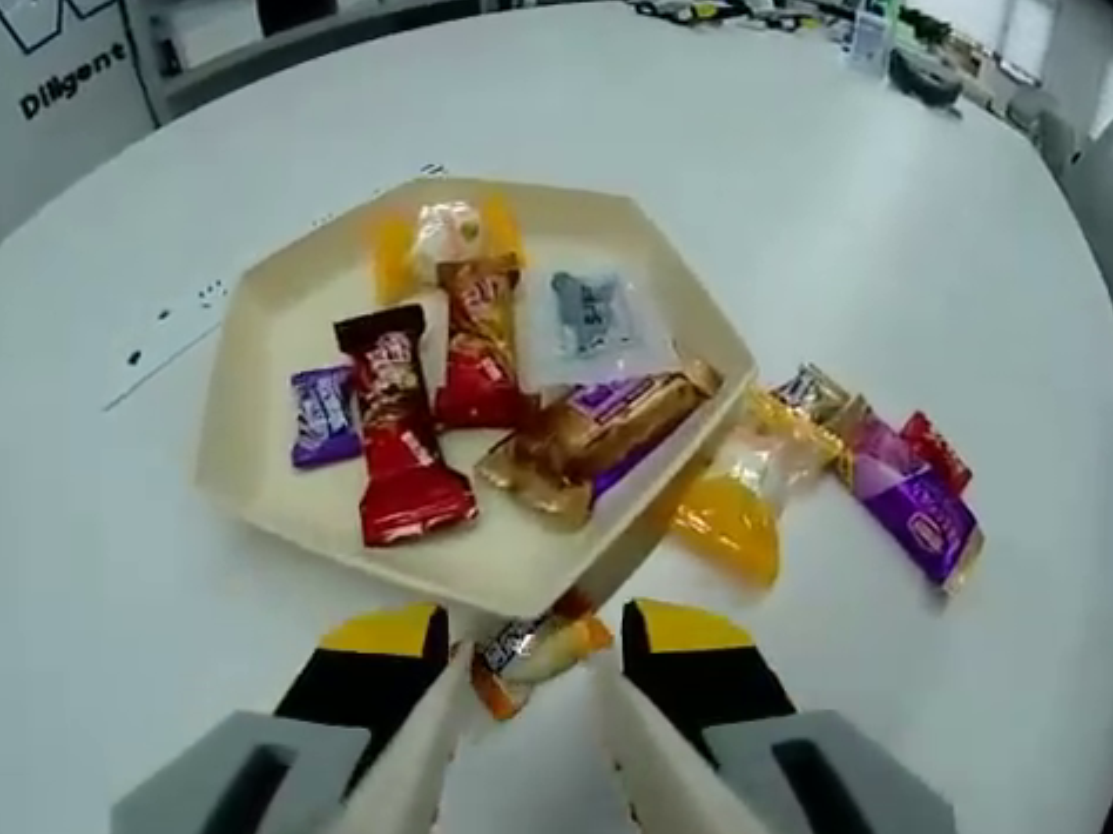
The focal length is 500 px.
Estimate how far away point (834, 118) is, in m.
0.436
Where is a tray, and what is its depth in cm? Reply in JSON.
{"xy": [503, 565], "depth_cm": 14.7}
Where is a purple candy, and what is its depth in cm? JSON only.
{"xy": [325, 391], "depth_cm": 17.8}
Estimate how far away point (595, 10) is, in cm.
85.0
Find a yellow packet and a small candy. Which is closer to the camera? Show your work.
Yellow packet: at (444, 231), depth: about 21.8 cm
Small candy: at (414, 496), depth: about 15.0 cm
Depths: 15.0 < 21.8
Answer: small candy
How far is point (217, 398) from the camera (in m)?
0.159
